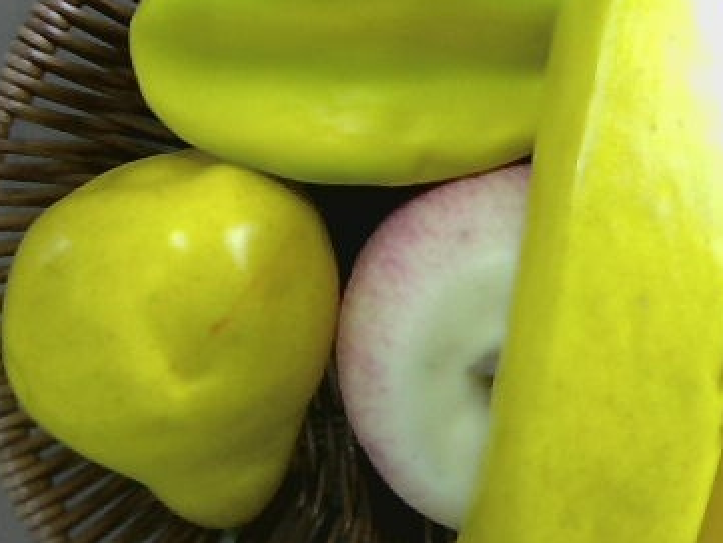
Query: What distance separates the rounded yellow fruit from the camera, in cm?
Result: 17.8 cm.
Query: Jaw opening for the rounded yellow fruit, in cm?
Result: 6.6 cm.
